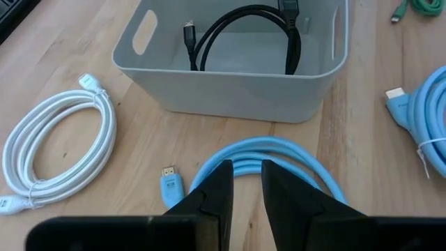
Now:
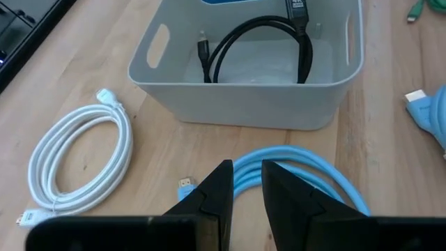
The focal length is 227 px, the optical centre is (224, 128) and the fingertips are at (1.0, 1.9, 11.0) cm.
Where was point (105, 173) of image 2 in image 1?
[85, 161]
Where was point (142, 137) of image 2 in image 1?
[125, 125]
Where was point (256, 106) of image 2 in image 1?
[242, 96]
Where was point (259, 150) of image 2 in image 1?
[244, 141]
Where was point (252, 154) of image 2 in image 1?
[237, 144]
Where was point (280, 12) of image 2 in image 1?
[271, 3]
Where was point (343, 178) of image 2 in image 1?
[324, 170]
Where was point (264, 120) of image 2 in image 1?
[250, 111]
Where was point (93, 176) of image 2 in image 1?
[72, 164]
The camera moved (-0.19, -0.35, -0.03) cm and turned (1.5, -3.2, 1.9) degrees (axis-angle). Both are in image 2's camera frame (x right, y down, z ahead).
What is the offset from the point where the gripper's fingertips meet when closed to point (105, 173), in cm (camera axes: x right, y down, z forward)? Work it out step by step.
In image 1: (85, 161)
Lens distortion: small
Corrected for the turn = (85, 161) rotated by (-1.5, 3.2, -1.9) degrees = (103, 170)
Parallax in y = 170 - 173 = -3 px, too small to triangulate
Depth by eye ~ 23.9 cm
Right of the camera ~ -12.7 cm
Down from the camera ~ 4.9 cm
From the fingertips = (right, down, depth) - fingertips = (-12.7, 4.9, 23.9) - (1.0, 1.9, 11.0) = (-13.7, 3.0, 12.9) cm
Between the fingers? no
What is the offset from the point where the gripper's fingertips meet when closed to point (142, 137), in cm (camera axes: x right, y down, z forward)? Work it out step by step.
In image 1: (125, 125)
Lens distortion: small
Corrected for the turn = (125, 125) rotated by (-1.5, 3.2, -1.9) degrees = (140, 134)
Parallax in y = 134 - 137 = -3 px, too small to triangulate
Depth by eye ~ 27.4 cm
Right of the camera ~ -10.0 cm
Down from the camera ~ 1.2 cm
From the fingertips = (right, down, depth) - fingertips = (-10.0, 1.2, 27.4) - (1.0, 1.9, 11.0) = (-11.0, -0.7, 16.4) cm
Between the fingers? no
